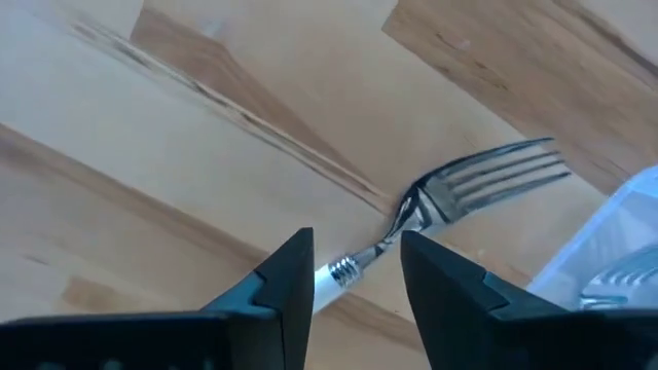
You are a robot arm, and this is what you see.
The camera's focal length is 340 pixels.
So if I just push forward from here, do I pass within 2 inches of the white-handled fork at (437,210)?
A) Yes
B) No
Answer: A
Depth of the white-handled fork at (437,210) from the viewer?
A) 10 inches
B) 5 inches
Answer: B
